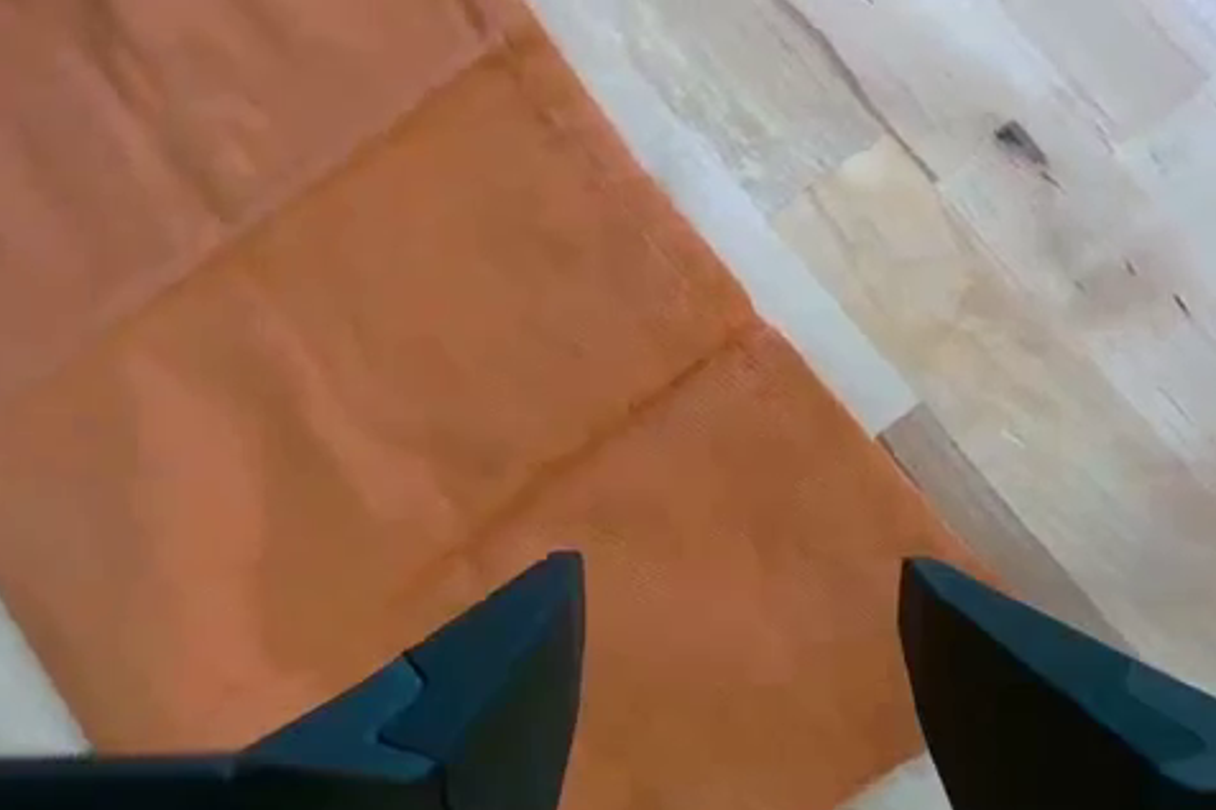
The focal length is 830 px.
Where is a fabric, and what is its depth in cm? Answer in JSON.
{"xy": [315, 343], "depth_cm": 24.5}
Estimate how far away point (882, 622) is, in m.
0.23
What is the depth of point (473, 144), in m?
0.25
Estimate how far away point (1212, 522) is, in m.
0.22
